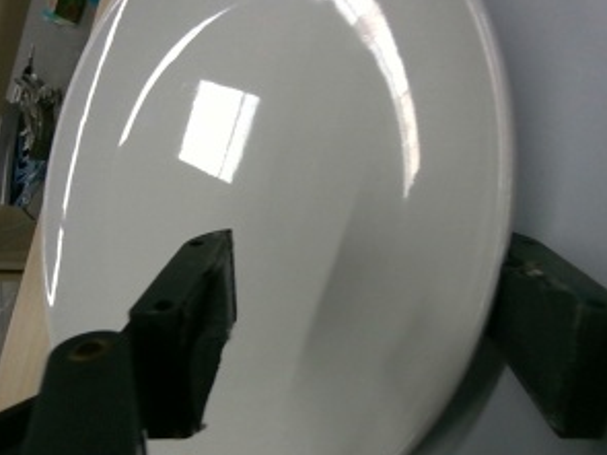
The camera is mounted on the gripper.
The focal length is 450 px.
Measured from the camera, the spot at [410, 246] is 11 cm away.
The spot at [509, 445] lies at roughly 10 cm from the camera.
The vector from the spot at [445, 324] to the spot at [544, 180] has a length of 4 cm.
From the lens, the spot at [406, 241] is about 11 cm away.
